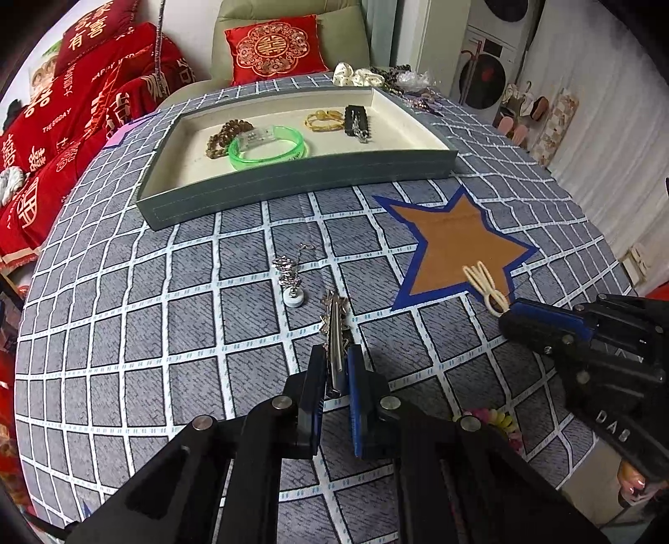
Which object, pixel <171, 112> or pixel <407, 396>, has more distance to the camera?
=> Pixel <171, 112>.
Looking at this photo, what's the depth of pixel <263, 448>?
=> Around 6 centimeters.
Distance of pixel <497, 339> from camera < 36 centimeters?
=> Yep.
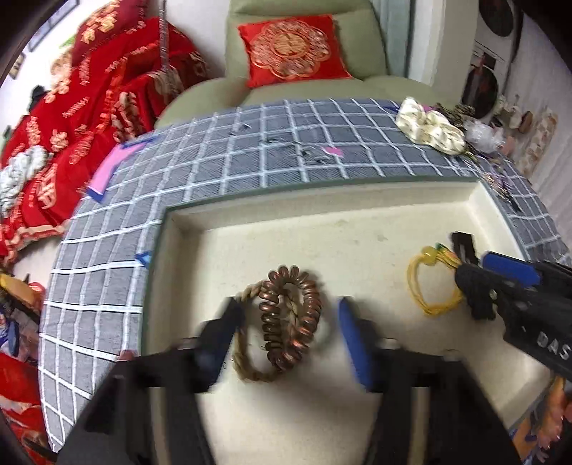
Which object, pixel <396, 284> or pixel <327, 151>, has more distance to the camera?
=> Pixel <327, 151>.
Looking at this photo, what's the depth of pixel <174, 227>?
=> Around 15 centimeters.
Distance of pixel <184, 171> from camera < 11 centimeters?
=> Nope.
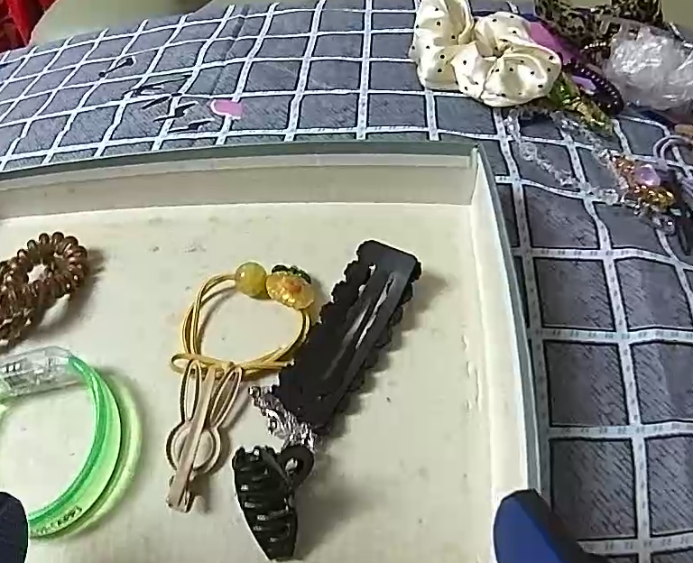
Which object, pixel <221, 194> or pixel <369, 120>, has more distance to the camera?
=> Pixel <369, 120>.
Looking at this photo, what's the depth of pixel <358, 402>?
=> Around 20 centimeters.
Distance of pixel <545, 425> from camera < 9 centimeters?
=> Nope.
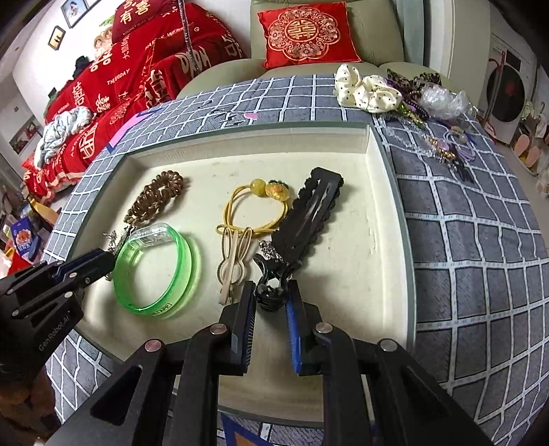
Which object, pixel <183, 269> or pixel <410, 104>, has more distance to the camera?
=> Pixel <410, 104>.
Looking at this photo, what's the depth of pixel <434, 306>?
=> Around 11 centimeters.
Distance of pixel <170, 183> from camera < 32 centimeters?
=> Yep.
